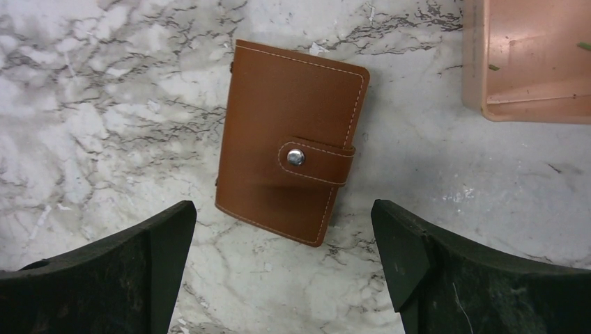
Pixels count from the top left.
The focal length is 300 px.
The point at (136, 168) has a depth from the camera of 23 centimetres.
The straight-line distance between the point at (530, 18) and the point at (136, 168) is 26 centimetres.
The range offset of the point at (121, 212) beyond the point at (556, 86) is 12 centimetres.
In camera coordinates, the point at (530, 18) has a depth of 13 centimetres.
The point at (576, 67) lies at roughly 13 centimetres from the camera.
